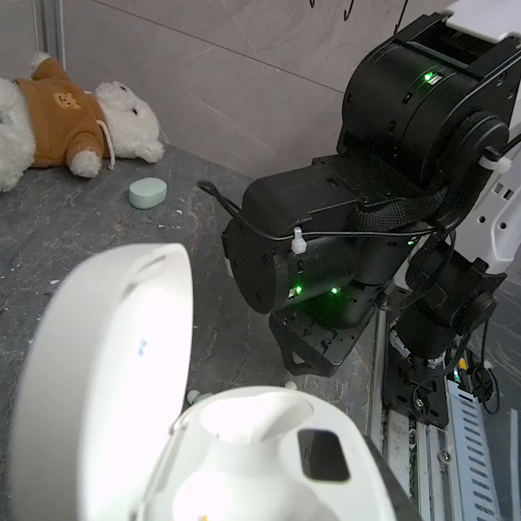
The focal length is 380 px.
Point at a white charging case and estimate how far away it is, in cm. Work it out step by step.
Location: (182, 471)
Edges: (13, 425), (354, 425)
Size in the image = 354 - 13 = 341 px
Physical size ~ 6.2 cm
Depth = focal length * physical size / size in the image = 380 * 6.2 / 341 = 6.9 cm
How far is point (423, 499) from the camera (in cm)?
34.1
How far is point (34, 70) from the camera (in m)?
0.581
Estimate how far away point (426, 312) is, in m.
0.430
